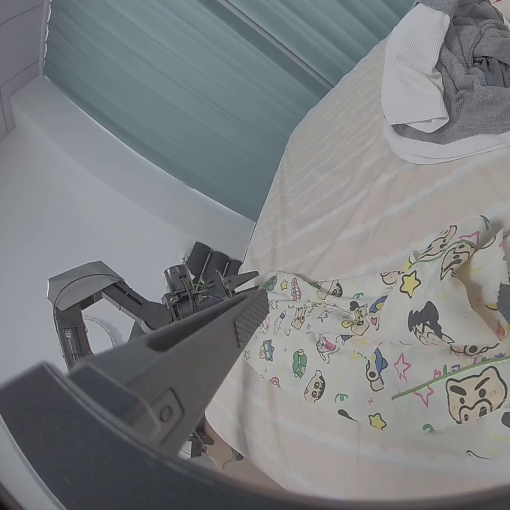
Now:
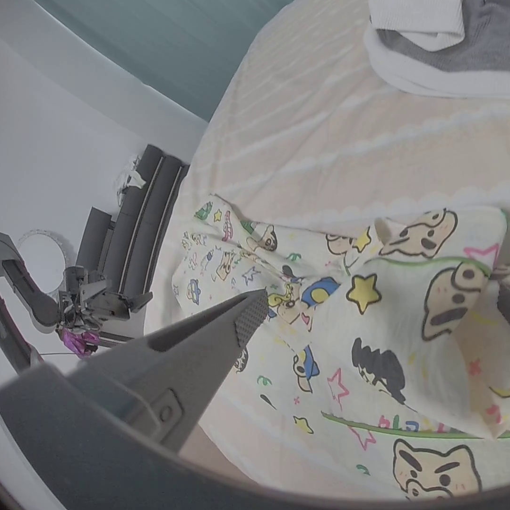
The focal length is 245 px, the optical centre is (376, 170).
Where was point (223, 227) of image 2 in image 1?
[291, 292]
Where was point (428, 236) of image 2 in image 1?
[443, 242]
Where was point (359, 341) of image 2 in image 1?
[411, 312]
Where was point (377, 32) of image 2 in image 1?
[392, 127]
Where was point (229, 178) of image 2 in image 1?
[290, 256]
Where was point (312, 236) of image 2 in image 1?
[370, 277]
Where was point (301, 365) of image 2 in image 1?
[372, 370]
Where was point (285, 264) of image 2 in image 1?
[352, 301]
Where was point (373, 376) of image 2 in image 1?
[422, 325]
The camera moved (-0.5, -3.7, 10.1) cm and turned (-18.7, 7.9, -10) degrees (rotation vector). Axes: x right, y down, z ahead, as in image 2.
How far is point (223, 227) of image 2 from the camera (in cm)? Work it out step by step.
Match in image 1: (291, 292)
Lens distortion: too large to triangulate
Depth ≈ 35.3 cm
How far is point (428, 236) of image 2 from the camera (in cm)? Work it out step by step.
Match in image 1: (443, 242)
Lens distortion: small
Without the rotation = (443, 242) rotated by (18.7, -7.9, 10) degrees = (400, 166)
Disparity in y = 166 - 236 = -70 px
Pixels from centre = 166 - 170 = -4 px
Depth = (focal length * move down - pixels from centre * move ahead) / disparity = (245 * (-3.7) - (-4) * 10.1) / (-70) = (-906.5 - (-40.4)) / (-70) = -866.1 / (-70) = 12.4 cm
